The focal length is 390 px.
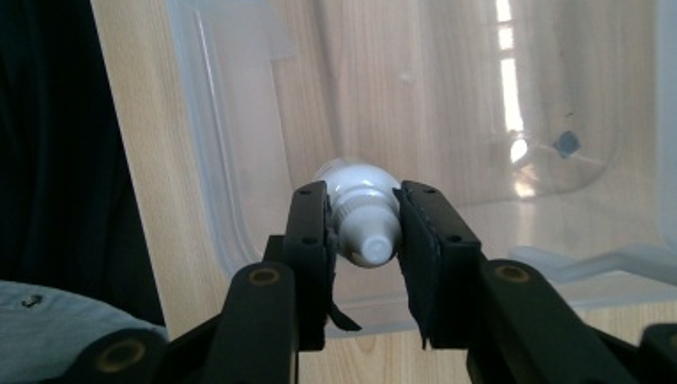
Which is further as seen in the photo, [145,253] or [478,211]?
[145,253]

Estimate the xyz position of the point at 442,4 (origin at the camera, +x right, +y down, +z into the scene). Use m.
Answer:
(0.052, -0.093, 0.190)

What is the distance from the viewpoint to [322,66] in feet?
0.65

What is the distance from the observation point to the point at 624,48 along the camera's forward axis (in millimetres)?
193

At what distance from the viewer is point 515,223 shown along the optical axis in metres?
0.21

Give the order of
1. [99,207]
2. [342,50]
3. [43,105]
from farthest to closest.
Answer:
1. [99,207]
2. [43,105]
3. [342,50]

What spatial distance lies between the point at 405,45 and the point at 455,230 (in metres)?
0.14

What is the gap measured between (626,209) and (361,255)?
190 millimetres

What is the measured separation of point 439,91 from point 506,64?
0.04 metres

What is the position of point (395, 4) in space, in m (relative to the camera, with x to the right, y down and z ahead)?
(0.028, -0.094, 0.190)

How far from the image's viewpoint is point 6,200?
220 mm

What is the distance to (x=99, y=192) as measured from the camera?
0.27 m

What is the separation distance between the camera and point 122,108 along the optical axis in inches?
8.00

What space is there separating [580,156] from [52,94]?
0.988 feet

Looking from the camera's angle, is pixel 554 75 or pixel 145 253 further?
pixel 145 253

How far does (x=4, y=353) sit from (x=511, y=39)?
374 mm

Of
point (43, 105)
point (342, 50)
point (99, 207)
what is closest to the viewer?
point (342, 50)

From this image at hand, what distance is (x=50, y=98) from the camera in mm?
222

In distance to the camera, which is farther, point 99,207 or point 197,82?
point 99,207

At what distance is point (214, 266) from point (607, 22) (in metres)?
0.24

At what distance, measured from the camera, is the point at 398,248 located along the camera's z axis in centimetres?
9.8

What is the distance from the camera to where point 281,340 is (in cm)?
5.4

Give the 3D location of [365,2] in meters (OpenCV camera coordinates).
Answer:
(0.013, -0.095, 0.191)
